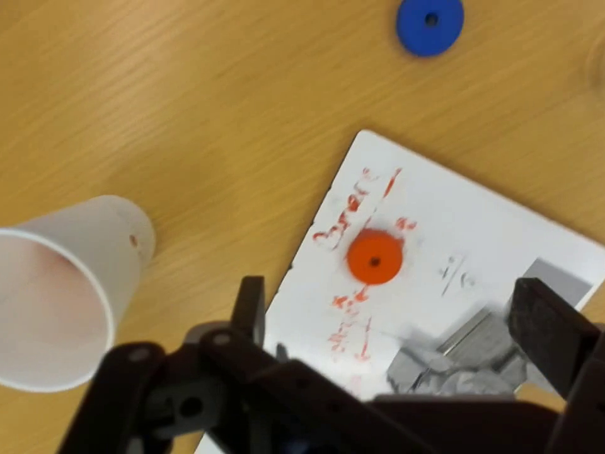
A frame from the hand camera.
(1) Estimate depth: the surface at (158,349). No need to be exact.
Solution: Depth: 11 cm.
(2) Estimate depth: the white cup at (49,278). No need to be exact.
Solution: Depth: 29 cm.
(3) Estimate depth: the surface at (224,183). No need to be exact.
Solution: Depth: 31 cm.
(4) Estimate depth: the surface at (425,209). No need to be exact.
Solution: Depth: 31 cm.
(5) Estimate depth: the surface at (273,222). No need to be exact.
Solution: Depth: 32 cm.
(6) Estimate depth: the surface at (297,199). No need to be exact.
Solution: Depth: 31 cm.
